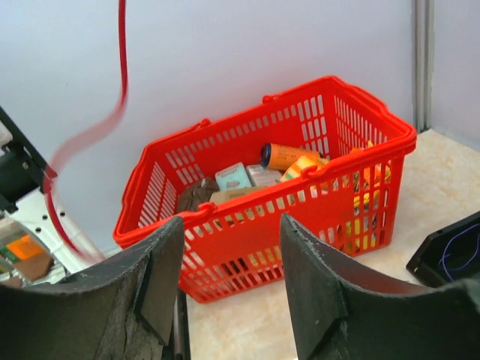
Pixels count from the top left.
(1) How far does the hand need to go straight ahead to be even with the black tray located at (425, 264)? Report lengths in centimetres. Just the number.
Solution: 10.7
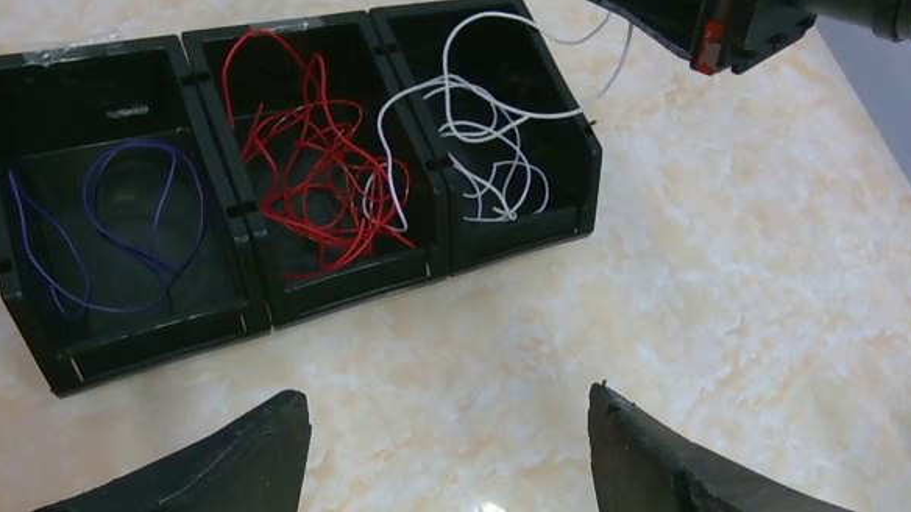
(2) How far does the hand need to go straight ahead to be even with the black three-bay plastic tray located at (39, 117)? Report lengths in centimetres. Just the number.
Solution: 24.6
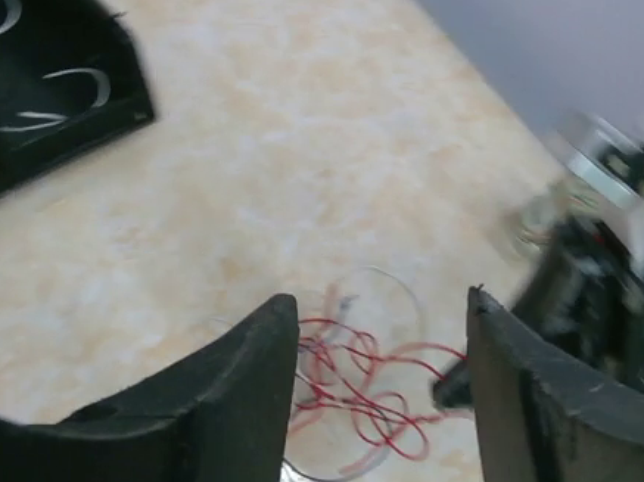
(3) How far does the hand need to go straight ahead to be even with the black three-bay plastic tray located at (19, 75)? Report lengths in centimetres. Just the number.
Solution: 28.3
